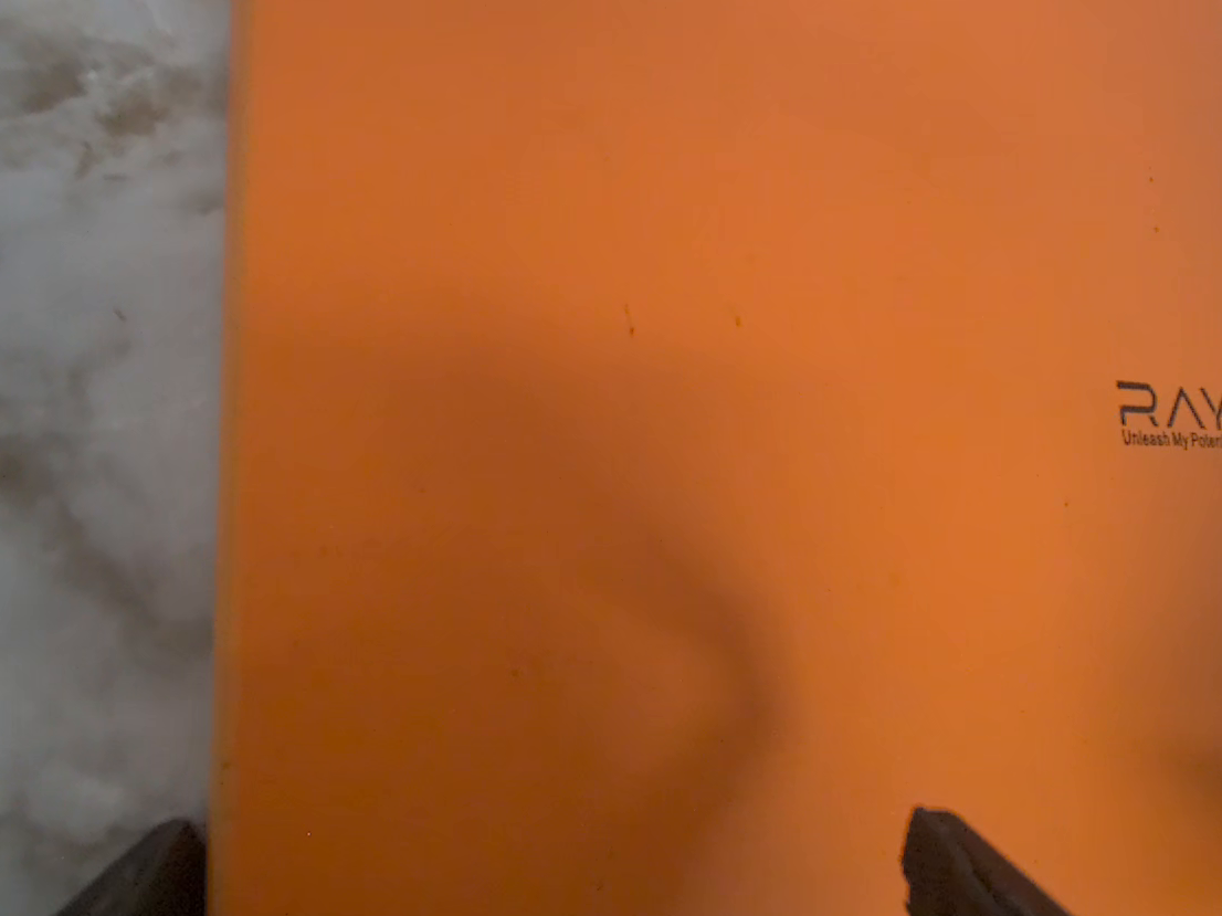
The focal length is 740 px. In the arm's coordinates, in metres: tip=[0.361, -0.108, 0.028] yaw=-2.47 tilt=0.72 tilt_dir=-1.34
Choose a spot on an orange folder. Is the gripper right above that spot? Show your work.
Orange folder: pixel (743, 185)
Where the gripper would land: (543, 857)
Gap right in the picture ≈ 0.033 m
Gap up in the picture ≈ 0.093 m
Picture right, in the arm's axes = (cos(yaw), sin(yaw)) = (cos(-2.47), sin(-2.47)) = (-0.783, -0.622)
Picture up, in the arm's axes = (-sin(yaw), cos(yaw)) = (0.622, -0.783)
Move = gap right * picture right + gap up * picture up = 0.033 * (-0.783, -0.622) + 0.093 * (0.622, -0.783) = (0.032, -0.093) m
New position = tip + move = (0.361, -0.108) + (0.032, -0.093) = (0.393, -0.201) m
Length of the move = sqrt(0.032^2 + (-0.093)^2) = 0.098 m
Lined up (within 0.02 m)? 0.098 >= 0.02, so no
